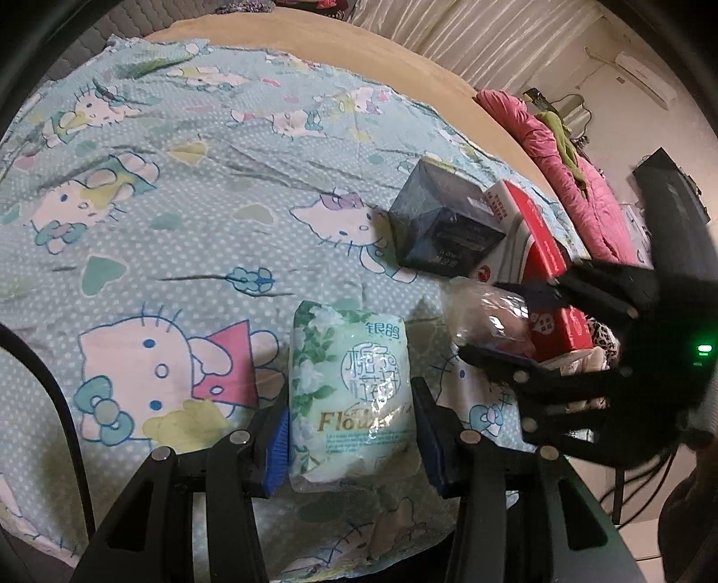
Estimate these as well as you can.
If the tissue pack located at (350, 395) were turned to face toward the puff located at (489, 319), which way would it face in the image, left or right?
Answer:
right
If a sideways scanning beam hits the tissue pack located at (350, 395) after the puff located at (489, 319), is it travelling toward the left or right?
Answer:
left
